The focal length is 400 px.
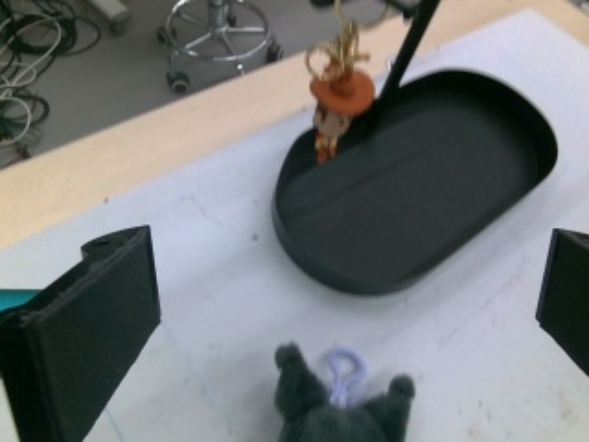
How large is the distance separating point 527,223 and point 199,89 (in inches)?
43.89

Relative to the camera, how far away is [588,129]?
0.428 metres

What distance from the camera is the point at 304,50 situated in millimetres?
1434

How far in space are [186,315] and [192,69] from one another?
1.179 metres

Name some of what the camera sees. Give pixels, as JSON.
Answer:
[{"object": "gold ring", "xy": [337, 98]}]

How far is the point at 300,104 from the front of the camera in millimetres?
423

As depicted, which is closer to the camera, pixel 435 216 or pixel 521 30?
pixel 435 216

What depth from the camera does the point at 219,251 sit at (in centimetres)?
30.9

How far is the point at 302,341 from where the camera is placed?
0.924 ft

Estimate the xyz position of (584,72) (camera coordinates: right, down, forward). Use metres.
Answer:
(0.359, -0.184, 0.480)

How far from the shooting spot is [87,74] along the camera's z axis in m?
1.251

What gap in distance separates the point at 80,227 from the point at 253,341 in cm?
15.7

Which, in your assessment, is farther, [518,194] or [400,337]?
[518,194]

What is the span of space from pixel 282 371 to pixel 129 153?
248mm

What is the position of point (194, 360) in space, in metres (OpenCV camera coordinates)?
(-0.067, 0.093, 0.268)

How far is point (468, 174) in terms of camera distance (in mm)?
374

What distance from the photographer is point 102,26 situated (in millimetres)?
1362
